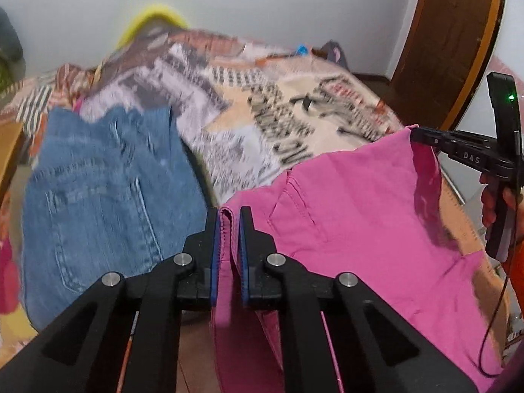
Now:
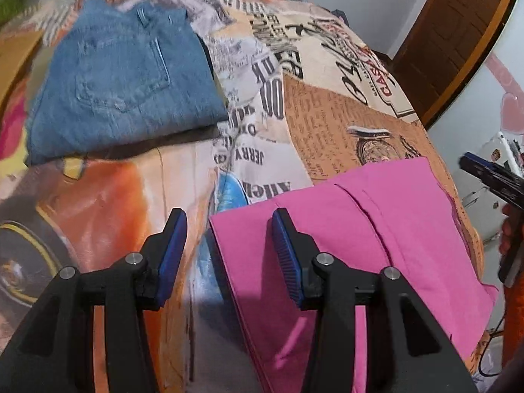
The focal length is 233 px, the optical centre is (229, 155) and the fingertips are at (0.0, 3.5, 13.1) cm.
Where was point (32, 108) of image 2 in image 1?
[20, 280]
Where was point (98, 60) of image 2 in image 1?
[72, 227]
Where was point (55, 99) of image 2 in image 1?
[40, 285]
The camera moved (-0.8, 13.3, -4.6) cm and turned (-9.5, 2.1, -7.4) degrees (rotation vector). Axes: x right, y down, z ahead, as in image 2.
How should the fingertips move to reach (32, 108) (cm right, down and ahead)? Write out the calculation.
Same point in image 1: (20, 280)
Lens distortion: too large to triangulate
Depth by eye ≈ 19.3 cm
Right of the camera ≈ -22.8 cm
Down from the camera ≈ -5.5 cm
From the fingertips = (right, down, depth) - fingertips = (-22.8, -5.5, 19.3) - (0.0, 3.5, 13.1) = (-22.8, -9.0, 6.2) cm
If I closed now, would that point be between the fingertips? no
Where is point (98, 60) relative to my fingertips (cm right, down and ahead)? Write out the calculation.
Same point in image 1: (72, 227)
Lens distortion: too large to triangulate
Depth by eye ≈ 22.6 cm
Right of the camera ≈ -15.5 cm
Down from the camera ≈ -11.2 cm
From the fingertips = (right, down, depth) - fingertips = (-15.5, -11.2, 22.6) - (0.0, 3.5, 13.1) = (-15.5, -14.7, 9.5) cm
If I closed now, would that point be between the fingertips? no
